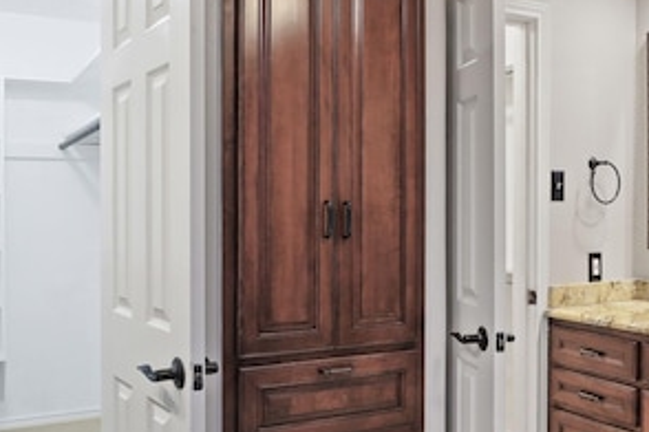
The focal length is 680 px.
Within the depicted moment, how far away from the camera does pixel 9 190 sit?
13.6ft

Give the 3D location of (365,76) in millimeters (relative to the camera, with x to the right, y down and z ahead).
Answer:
(117, -418, 2005)

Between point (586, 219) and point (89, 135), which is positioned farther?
point (89, 135)

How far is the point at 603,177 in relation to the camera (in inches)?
127

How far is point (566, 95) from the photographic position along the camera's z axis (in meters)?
3.10

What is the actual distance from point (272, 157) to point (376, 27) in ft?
1.70

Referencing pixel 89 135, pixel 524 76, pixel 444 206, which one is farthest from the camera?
pixel 89 135

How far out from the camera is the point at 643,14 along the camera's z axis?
3.28 m

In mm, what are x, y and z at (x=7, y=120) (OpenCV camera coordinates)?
(-1985, -604, 4102)

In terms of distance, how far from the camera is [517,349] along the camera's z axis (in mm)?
3131

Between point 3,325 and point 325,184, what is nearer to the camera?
point 325,184

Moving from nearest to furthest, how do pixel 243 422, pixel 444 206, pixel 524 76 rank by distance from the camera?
pixel 243 422, pixel 444 206, pixel 524 76

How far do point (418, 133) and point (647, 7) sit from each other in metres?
1.86

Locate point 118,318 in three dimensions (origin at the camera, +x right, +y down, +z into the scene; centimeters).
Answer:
(-60, 30, 197)

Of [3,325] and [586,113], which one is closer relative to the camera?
[586,113]

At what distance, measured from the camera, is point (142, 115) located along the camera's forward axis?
5.78ft

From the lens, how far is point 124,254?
192 cm

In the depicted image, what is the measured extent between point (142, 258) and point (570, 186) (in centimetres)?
207

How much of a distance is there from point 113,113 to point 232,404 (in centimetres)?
91

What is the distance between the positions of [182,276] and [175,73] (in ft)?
1.56

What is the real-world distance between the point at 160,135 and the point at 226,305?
0.50 meters

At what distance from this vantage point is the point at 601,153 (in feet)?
10.5

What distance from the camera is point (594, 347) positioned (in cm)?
285
